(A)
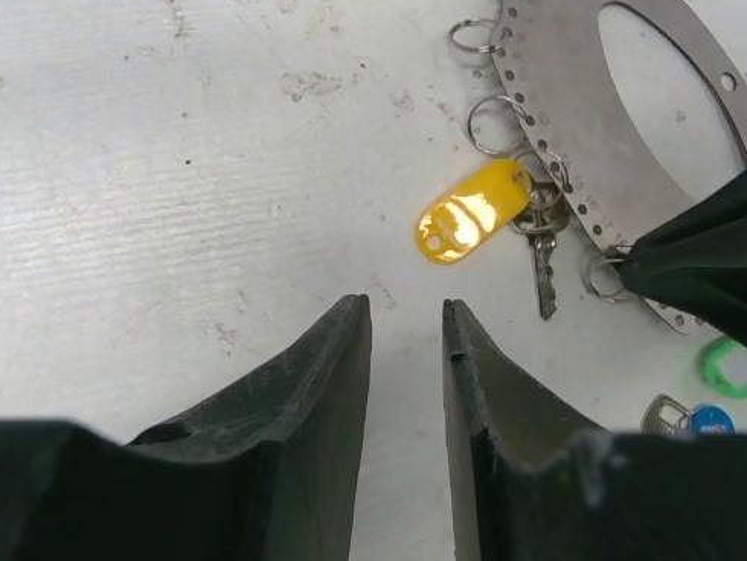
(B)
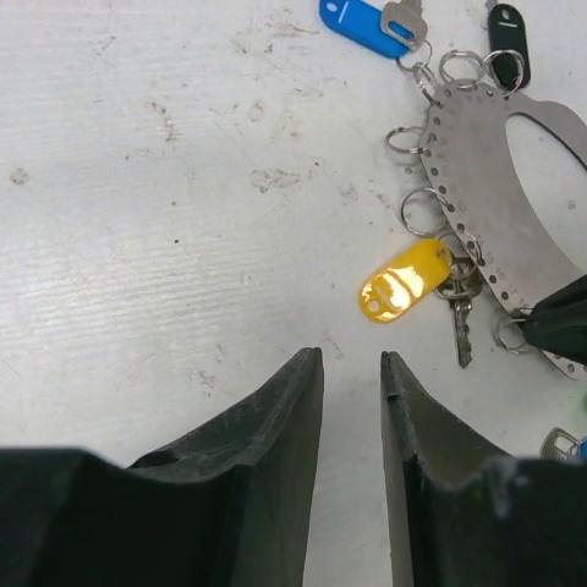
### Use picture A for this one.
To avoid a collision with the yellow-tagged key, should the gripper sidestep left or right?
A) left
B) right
A) left

